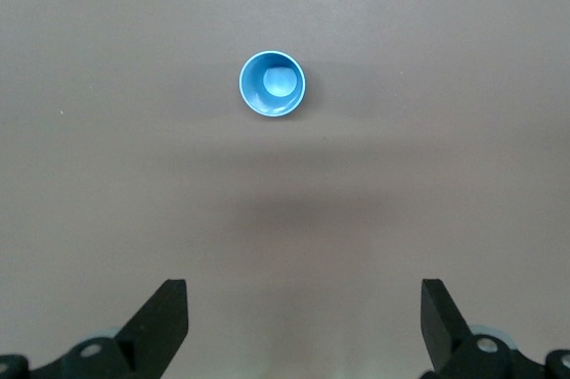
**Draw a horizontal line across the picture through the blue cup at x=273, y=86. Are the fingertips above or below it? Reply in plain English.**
In the picture, the fingertips are below the blue cup at x=273, y=86.

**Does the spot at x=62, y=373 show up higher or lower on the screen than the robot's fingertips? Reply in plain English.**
In the image, the spot at x=62, y=373 appears lower than the robot's fingertips.

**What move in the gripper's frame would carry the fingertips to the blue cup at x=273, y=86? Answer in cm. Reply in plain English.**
Using the gripper's own axes, the move from the fingertips to the blue cup at x=273, y=86 is 7.4 cm left, 10.1 cm up and 42.7 cm forward.

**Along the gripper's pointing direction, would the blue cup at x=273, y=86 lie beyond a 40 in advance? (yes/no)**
no

